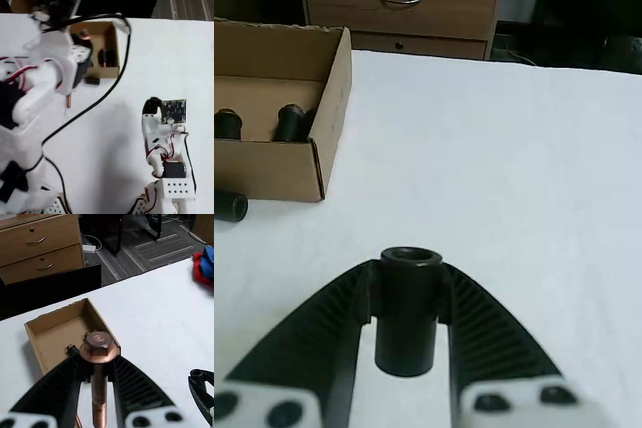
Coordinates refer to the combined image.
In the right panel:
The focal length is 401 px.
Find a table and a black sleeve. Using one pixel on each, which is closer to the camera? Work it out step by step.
Table: at (529, 161), depth: about 31.5 cm
Black sleeve: at (408, 321), depth: about 12.3 cm
Depths: 12.3 < 31.5
Closer: black sleeve
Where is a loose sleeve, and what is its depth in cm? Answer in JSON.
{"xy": [216, 204], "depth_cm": 24.9}
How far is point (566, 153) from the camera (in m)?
0.324
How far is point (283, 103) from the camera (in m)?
0.343
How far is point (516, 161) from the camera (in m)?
0.314
